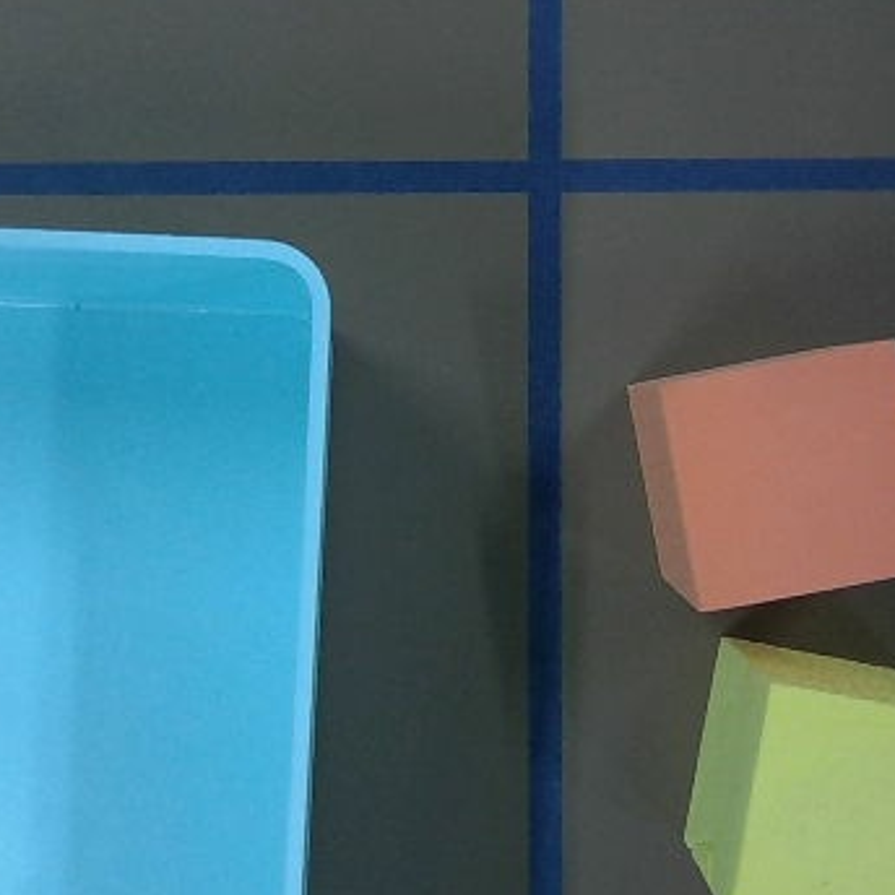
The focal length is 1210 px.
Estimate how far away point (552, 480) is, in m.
0.375
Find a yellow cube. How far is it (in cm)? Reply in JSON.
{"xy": [833, 800], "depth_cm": 31.4}
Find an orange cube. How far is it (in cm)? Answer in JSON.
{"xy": [784, 469], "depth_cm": 31.4}
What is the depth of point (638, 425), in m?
0.364
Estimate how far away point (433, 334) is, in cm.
37.5
